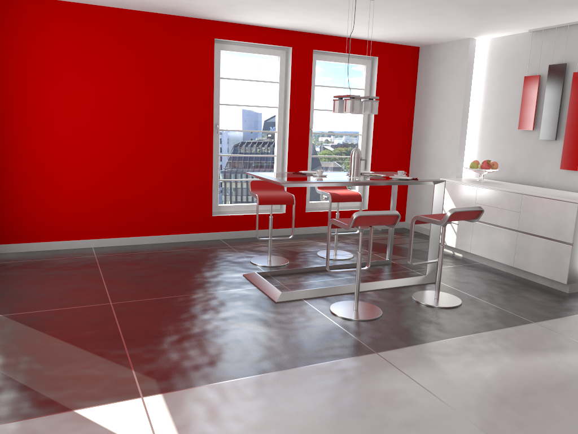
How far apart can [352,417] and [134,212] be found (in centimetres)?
402

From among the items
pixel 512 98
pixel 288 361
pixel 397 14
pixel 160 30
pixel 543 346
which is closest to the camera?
pixel 288 361

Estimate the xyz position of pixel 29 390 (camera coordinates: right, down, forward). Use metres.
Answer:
(-1.39, 0.93, 2.68)

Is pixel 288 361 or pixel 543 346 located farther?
pixel 543 346

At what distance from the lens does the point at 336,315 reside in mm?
3917

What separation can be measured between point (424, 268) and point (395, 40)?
10.4 ft

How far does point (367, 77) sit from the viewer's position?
6.92 meters

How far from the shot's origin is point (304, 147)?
658cm

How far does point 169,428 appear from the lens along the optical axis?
240 cm

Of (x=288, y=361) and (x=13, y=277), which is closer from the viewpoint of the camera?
(x=288, y=361)

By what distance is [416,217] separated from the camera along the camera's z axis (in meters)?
4.27

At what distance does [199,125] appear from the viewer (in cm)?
593

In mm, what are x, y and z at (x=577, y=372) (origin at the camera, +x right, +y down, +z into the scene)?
(1814, 973, 3144)

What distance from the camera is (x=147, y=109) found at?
565cm

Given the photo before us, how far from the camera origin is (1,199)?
5.20 metres

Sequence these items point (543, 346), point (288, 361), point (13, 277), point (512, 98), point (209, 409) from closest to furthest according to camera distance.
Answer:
point (209, 409) → point (288, 361) → point (543, 346) → point (13, 277) → point (512, 98)

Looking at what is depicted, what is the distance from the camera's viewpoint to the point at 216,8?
16.9 feet

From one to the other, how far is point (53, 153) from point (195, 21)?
2148mm

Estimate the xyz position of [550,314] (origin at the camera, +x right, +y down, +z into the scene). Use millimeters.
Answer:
(2161, 804, 4135)

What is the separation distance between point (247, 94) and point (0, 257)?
130 inches

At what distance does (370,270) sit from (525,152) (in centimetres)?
238

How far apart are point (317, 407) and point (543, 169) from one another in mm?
4293

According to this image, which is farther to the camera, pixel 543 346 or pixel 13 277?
pixel 13 277
